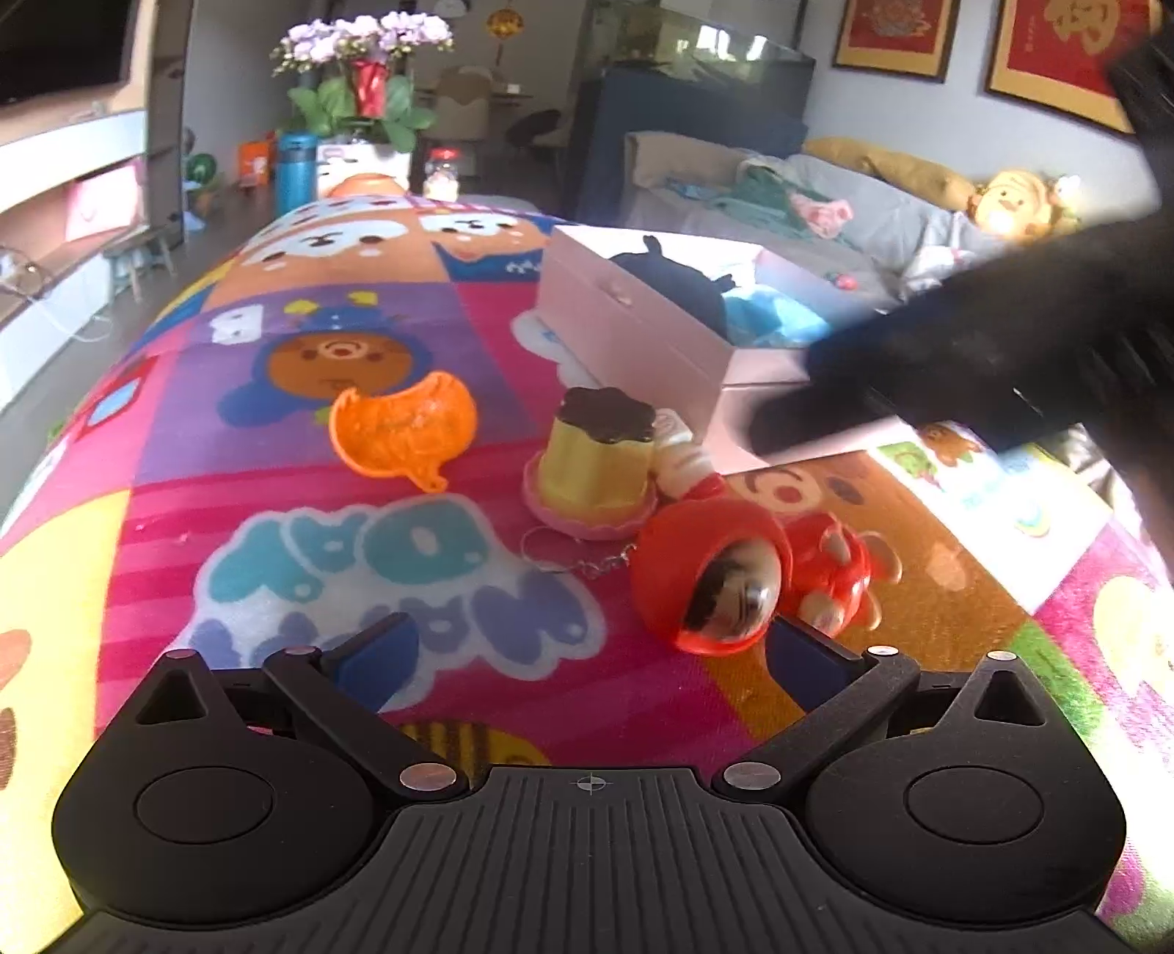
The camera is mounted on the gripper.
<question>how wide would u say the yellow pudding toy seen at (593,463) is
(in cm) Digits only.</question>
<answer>4.6</answer>
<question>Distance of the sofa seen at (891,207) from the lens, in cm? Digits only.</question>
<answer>142.2</answer>
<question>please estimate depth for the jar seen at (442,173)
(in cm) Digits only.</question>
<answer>110.1</answer>
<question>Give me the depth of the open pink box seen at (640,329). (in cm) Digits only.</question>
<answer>26.7</answer>
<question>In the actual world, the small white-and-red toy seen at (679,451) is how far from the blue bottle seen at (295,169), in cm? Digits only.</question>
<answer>77.0</answer>
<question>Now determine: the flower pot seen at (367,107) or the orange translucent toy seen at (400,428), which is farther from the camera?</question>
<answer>flower pot</answer>
